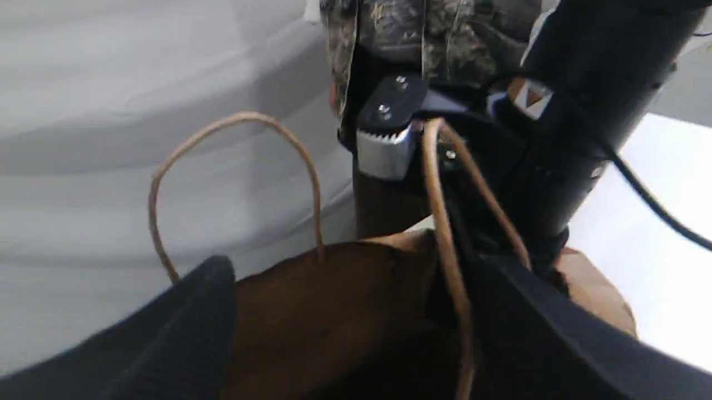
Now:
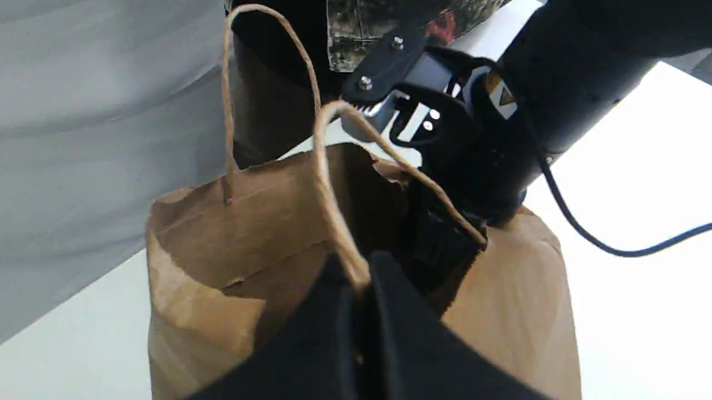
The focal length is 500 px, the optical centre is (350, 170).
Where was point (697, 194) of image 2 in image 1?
out of view
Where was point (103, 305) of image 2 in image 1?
hidden
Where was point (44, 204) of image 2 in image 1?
hidden
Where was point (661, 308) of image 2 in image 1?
out of view
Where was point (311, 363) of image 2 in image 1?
on the gripper
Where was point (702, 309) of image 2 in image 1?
out of view
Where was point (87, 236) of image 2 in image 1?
hidden
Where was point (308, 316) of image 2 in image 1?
on the gripper
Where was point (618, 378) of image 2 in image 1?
out of view
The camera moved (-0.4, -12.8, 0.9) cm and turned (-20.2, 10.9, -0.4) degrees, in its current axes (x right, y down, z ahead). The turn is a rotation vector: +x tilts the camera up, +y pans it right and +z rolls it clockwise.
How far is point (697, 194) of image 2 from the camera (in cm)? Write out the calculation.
In image 1: out of view, so can't triangulate
Estimated depth ≈ 53.8 cm
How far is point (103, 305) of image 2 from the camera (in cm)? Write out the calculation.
In image 1: hidden, so can't triangulate
Estimated depth ≈ 53.8 cm
